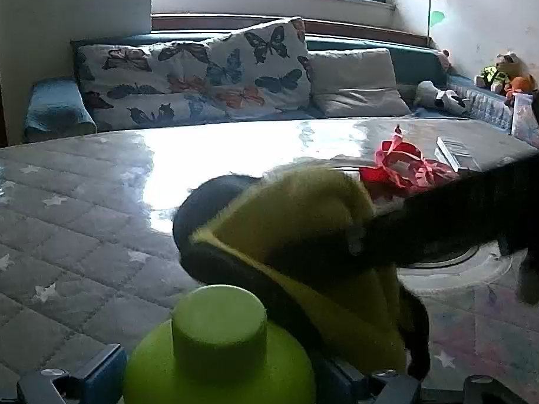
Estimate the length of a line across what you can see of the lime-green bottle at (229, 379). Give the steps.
Real size ≈ 5.2 cm
Endpoints: (124, 379), (314, 379)
Apparent size = 314 - 124 = 190 px
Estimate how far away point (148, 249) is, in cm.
38.0
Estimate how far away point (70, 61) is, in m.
1.86
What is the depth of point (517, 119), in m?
1.91
